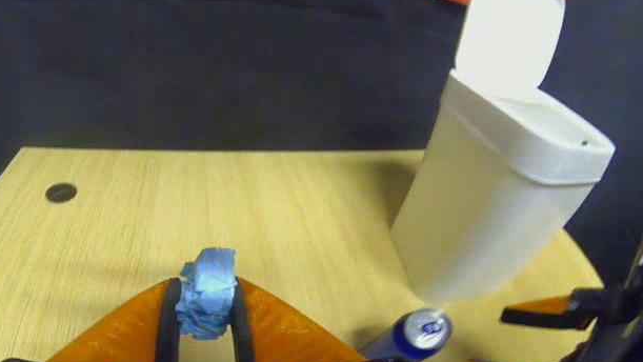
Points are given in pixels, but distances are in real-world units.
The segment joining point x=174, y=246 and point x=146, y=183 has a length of 153mm.
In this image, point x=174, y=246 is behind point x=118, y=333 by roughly 322mm.
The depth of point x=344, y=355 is 96mm.
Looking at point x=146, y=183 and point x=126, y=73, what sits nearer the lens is point x=126, y=73.
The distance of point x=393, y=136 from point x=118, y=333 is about 661mm.
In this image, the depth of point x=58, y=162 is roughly 464mm.
